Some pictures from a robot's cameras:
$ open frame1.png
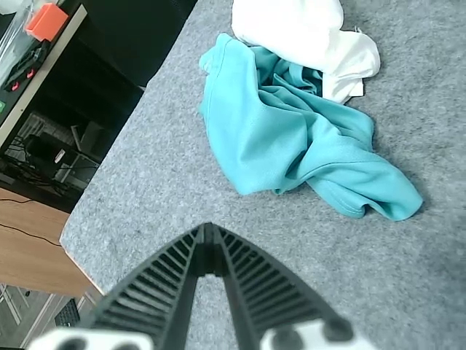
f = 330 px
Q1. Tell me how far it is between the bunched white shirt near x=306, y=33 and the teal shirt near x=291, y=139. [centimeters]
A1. 10.6

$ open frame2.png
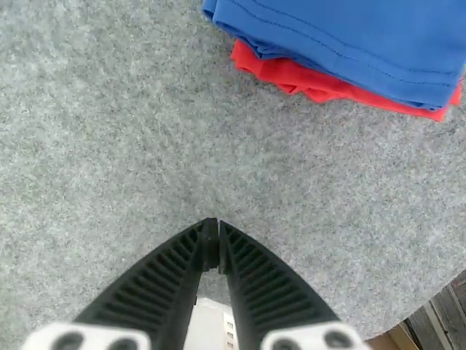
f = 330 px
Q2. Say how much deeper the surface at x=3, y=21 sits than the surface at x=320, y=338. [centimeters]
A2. 14.0

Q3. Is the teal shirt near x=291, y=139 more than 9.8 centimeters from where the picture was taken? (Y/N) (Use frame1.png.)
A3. Y

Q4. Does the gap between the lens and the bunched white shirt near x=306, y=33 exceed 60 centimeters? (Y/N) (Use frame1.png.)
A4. N

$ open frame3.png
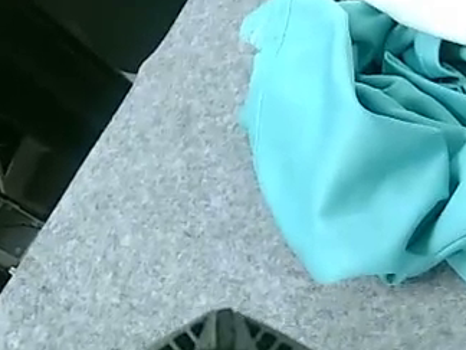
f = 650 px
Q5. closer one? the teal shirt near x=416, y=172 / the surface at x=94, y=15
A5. teal shirt near x=416, y=172

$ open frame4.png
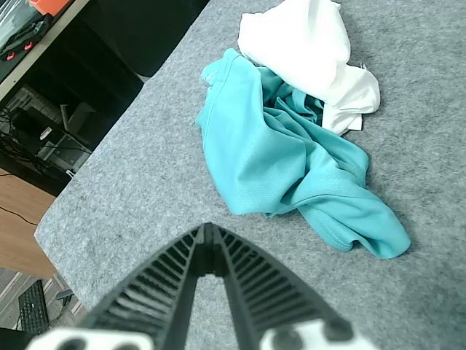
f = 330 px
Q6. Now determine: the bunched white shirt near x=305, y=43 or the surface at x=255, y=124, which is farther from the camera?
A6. bunched white shirt near x=305, y=43

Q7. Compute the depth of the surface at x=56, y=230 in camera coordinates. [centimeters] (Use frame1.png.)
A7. 133.1

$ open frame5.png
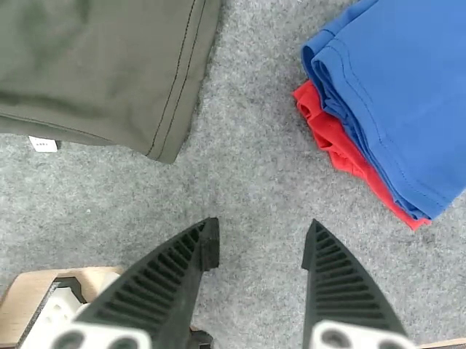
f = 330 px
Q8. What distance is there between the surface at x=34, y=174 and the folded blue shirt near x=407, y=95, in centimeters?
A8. 25.7

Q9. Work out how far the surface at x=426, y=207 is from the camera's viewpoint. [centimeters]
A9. 22.3

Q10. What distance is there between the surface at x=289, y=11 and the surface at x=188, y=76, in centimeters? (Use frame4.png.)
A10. 16.7

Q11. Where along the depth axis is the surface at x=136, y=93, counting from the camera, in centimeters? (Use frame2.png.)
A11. 22.4

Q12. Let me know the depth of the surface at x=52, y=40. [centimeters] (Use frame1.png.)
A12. 89.9

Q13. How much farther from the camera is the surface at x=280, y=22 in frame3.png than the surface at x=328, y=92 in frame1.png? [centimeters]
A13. 8.2

